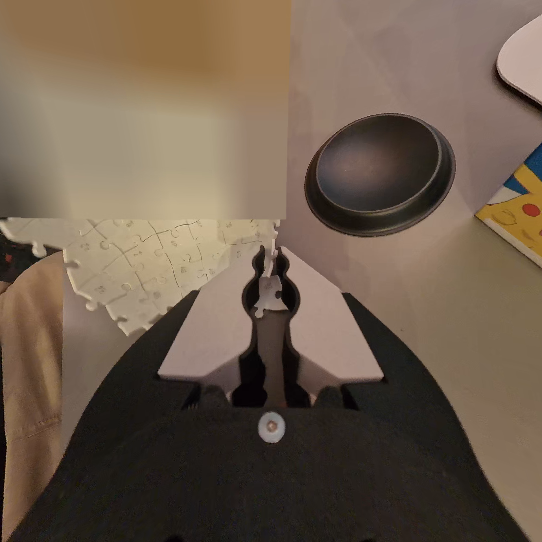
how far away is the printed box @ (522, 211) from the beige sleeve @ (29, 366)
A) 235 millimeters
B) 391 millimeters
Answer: B
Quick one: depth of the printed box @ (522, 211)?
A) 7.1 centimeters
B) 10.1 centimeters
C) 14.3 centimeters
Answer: B
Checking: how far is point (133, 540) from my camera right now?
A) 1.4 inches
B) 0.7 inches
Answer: A
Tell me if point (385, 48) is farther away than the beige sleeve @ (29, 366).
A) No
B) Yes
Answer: A
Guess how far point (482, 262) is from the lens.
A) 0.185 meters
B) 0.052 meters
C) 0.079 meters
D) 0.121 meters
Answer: D
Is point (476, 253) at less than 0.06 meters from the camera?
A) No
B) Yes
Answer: A
